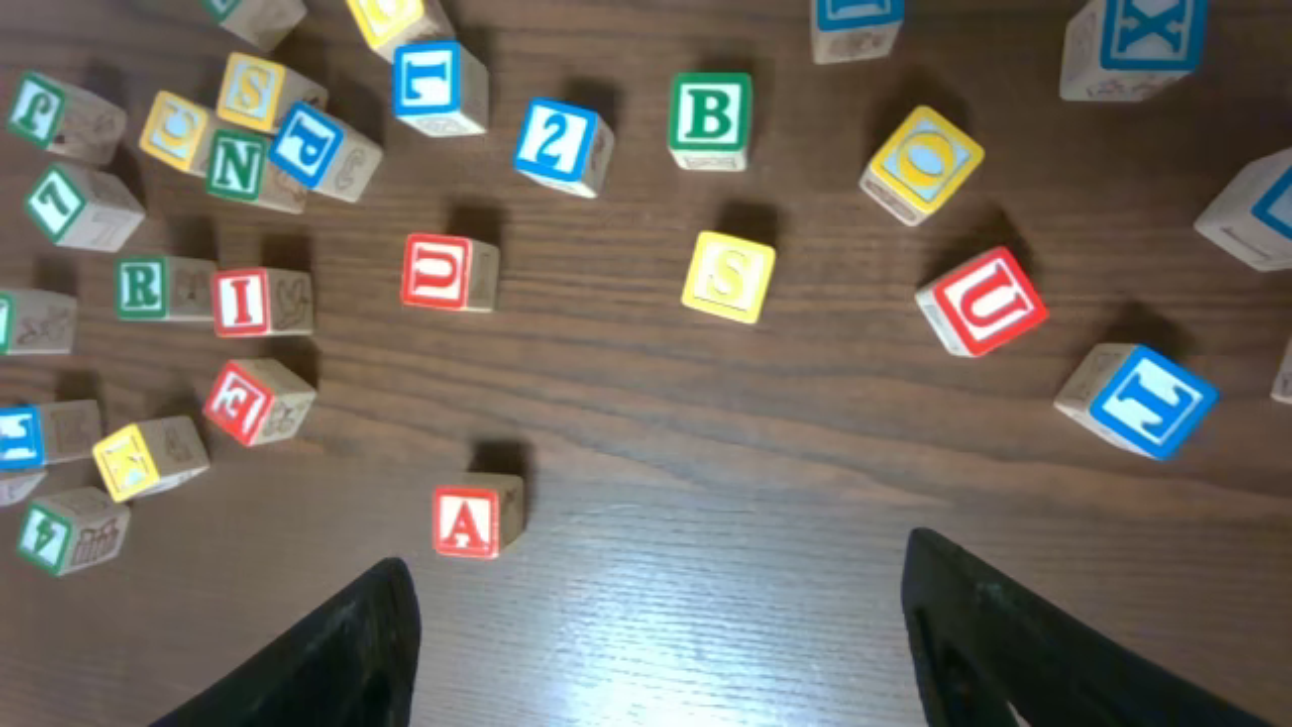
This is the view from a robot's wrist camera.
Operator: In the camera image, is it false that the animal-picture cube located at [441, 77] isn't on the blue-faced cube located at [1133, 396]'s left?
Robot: Yes
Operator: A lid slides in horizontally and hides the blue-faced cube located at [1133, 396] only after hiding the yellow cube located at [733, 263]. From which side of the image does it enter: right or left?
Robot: Left
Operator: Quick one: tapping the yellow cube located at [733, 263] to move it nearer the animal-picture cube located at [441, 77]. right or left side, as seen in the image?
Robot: Right
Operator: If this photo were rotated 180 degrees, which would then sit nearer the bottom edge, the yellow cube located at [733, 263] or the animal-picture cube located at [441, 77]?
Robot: The animal-picture cube
